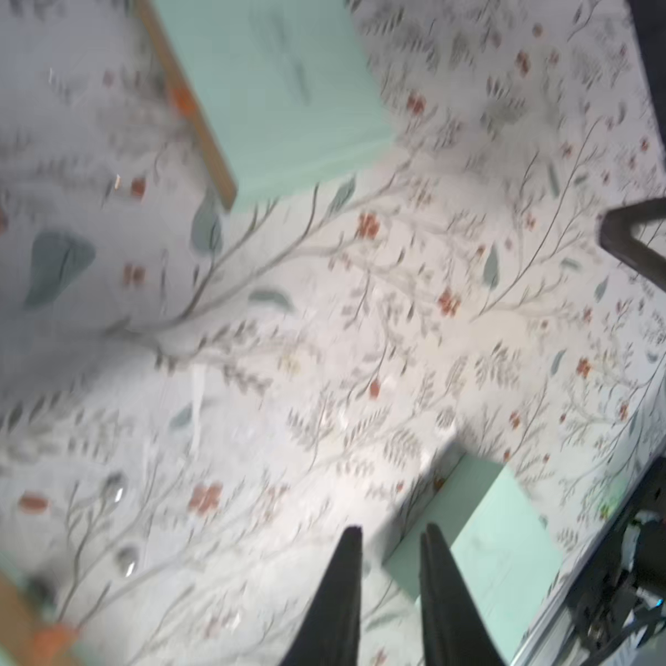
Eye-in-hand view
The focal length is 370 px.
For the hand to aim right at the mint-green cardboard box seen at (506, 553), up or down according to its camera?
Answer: down
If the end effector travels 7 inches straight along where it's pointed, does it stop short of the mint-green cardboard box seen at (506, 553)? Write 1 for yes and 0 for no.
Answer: 0
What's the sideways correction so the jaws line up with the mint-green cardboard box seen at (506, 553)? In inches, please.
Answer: 2.9 right
